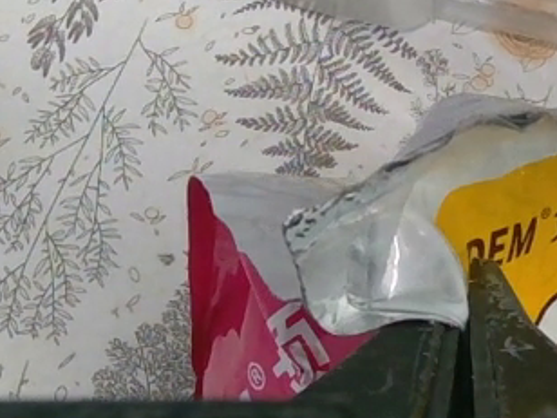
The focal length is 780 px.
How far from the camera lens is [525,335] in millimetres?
99

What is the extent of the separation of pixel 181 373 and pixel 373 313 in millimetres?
279

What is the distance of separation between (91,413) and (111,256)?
1.187 feet

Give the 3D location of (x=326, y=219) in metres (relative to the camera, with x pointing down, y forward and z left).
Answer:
(0.002, 0.113, -0.007)

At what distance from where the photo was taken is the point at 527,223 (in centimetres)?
15.0

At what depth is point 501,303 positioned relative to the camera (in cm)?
11.4

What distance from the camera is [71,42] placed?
0.42 meters

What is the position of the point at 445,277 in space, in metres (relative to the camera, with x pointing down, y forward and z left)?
(0.011, 0.117, -0.026)

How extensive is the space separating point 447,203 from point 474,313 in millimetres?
24

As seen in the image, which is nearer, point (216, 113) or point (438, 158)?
point (438, 158)

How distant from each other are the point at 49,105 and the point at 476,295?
334mm

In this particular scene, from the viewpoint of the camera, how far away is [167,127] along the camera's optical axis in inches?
16.22

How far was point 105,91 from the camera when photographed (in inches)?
16.44

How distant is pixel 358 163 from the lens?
1.332 feet

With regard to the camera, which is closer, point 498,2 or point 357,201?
point 357,201

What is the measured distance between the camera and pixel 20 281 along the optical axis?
390 mm

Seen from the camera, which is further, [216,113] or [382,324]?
[216,113]

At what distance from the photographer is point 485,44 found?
16.79 inches

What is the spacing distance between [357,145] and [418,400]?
33.4 cm

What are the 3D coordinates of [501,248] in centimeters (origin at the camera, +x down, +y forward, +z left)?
(0.8, 14.7, -4.3)

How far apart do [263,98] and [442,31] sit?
107mm
